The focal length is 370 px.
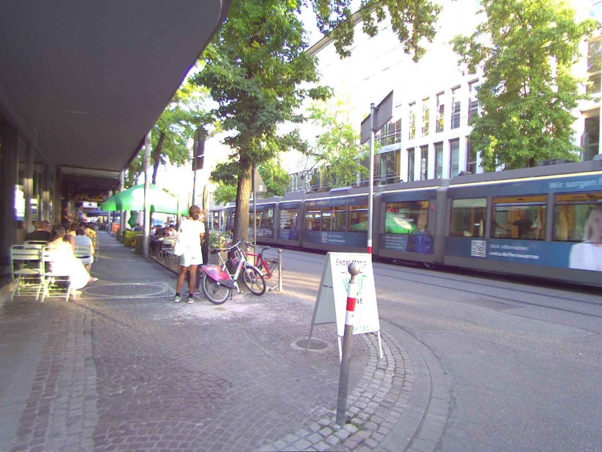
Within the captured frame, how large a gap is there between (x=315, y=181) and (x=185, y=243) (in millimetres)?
34705

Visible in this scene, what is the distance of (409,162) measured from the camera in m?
29.6

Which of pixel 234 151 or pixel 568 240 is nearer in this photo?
pixel 234 151

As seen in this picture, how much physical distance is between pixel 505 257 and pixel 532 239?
943 millimetres

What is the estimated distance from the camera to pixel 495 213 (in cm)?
1132

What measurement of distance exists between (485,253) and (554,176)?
2873 mm

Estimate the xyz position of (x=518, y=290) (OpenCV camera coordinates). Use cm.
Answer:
(535, 152, 898)

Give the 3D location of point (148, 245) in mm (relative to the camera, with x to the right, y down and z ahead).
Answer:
(-6609, 807, 16221)

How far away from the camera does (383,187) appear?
16.0m

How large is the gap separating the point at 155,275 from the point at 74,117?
156 inches

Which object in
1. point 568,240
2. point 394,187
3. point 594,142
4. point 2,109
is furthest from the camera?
point 594,142

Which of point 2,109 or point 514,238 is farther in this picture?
point 514,238

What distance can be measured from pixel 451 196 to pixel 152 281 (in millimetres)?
9823

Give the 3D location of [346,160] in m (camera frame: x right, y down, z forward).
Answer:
(3.63, -4.98, 29.36)

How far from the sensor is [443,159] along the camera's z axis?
25883mm

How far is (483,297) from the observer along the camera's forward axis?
813cm

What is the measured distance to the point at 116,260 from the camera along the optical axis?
12.3 metres

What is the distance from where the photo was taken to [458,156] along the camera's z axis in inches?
974

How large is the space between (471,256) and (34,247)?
11.5 metres

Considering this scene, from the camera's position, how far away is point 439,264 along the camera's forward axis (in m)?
13.8

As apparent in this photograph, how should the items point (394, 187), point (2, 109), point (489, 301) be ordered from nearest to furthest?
point (2, 109), point (489, 301), point (394, 187)

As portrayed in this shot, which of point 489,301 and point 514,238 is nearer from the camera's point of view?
point 489,301

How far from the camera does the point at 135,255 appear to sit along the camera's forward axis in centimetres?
1465
